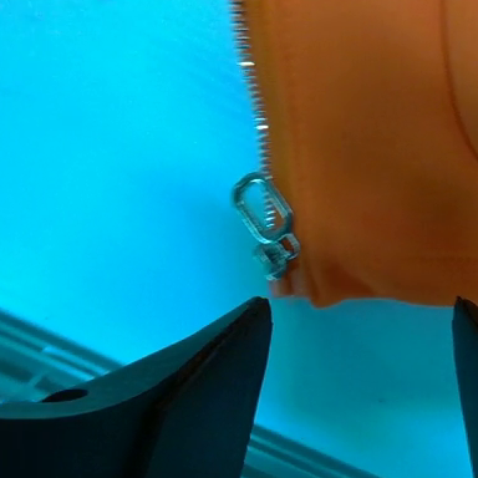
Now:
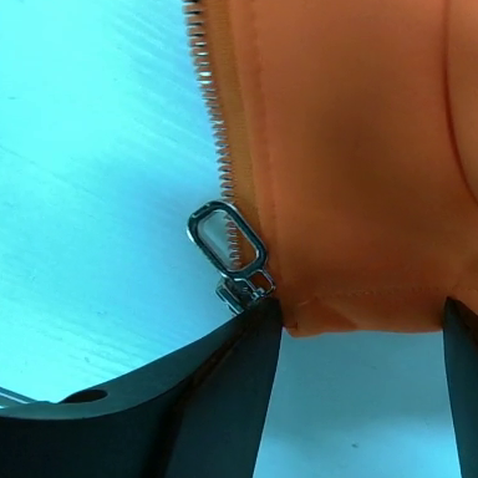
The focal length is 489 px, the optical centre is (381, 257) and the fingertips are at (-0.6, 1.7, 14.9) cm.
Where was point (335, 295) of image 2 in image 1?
[356, 258]
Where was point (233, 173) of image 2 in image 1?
[269, 151]
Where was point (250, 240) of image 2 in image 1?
[280, 209]
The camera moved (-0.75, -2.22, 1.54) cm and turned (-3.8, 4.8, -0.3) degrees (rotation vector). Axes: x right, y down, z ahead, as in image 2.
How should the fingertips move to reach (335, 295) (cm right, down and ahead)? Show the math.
Same point in image 1: (356, 258)
Lens distortion: small
Corrected for the turn = (356, 258) rotated by (3.8, -4.8, 0.3) degrees = (315, 225)
Parallax in y = 225 - 295 = -70 px
Pixels from centre = 225 - 257 = -32 px
Depth = (focal length * move down - pixels from centre * move ahead) / parallax = (489 * (-2.22) - (-32) * 1.54) / (-70) = (-1085.58 - (-49.28)) / (-70) = -1036.3 / (-70) = 14.8 cm
Right of the camera = (x - centre x) * depth / focal length = (335 - 381) * 14.8 / 489 = -1.4 cm
Down from the camera = (y - centre y) * depth / focal length = (295 - 257) * 14.8 / 489 = 1.2 cm
From the fingertips = (right, down, depth) - fingertips = (-1.4, 1.2, 14.8) - (-0.6, 1.7, 14.9) = (-0.8, -0.5, -0.1) cm
Between the fingers? yes
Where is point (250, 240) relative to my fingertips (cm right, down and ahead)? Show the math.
Same point in image 1: (280, 209)
Lens distortion: small
Corrected for the turn = (280, 209) rotated by (3.8, -4.8, 0.3) degrees = (236, 174)
Parallax in y = 174 - 240 = -66 px
Pixels from centre = 174 - 257 = -83 px
Depth = (focal length * move down - pixels from centre * move ahead) / parallax = (489 * (-2.22) - (-83) * 1.54) / (-66) = (-1085.58 - (-127.82)) / (-66) = -957.76 / (-66) = 14.5 cm
Right of the camera = (x - centre x) * depth / focal length = (250 - 381) * 14.5 / 489 = -3.9 cm
Down from the camera = (y - centre y) * depth / focal length = (240 - 257) * 14.5 / 489 = -0.5 cm
From the fingertips = (right, down, depth) - fingertips = (-3.9, -0.5, 14.5) - (-0.6, 1.7, 14.9) = (-3.3, -2.2, -0.4) cm
Between the fingers? maybe
